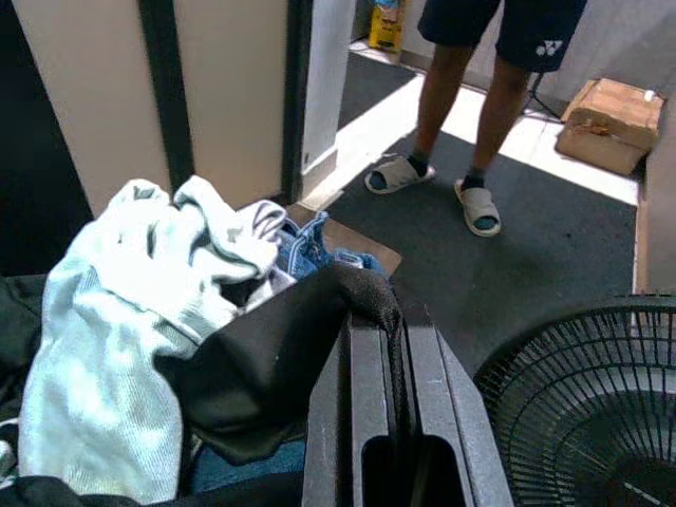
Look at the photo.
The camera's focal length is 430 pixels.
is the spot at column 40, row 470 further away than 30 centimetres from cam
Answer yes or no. No.
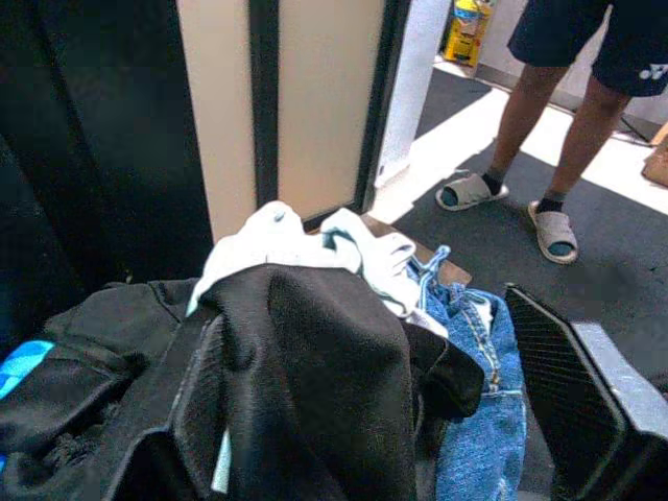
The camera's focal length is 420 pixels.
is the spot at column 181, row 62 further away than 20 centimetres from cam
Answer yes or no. Yes.
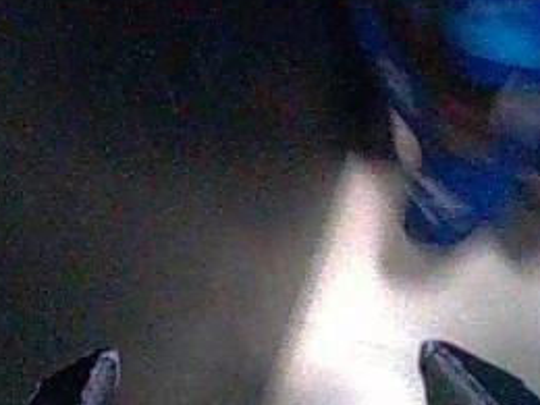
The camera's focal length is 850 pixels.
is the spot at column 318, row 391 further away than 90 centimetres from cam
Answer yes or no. No.
